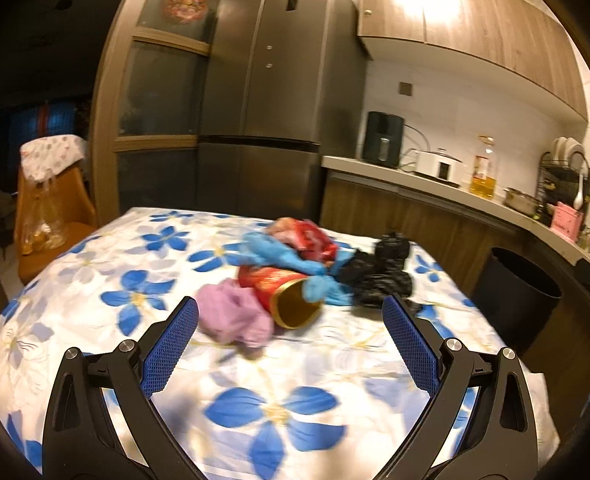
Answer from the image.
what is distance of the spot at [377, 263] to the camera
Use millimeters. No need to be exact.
~270 millimetres
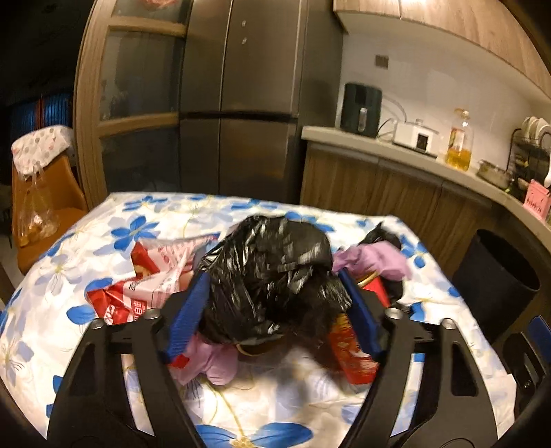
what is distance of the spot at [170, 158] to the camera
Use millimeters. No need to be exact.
~1130 millimetres
